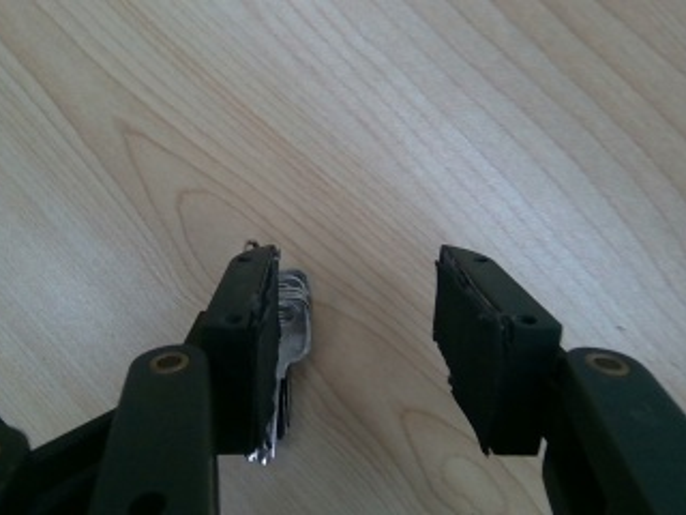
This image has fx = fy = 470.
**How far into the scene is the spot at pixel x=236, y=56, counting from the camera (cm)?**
About 14.7 cm.

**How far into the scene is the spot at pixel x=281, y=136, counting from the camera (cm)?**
About 14.7 cm.

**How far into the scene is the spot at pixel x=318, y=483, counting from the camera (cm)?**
About 15.0 cm.

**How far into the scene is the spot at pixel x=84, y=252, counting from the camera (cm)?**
About 15.0 cm.

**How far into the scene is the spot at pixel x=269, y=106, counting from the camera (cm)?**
About 14.7 cm.

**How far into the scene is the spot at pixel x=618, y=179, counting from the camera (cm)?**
About 14.5 cm.

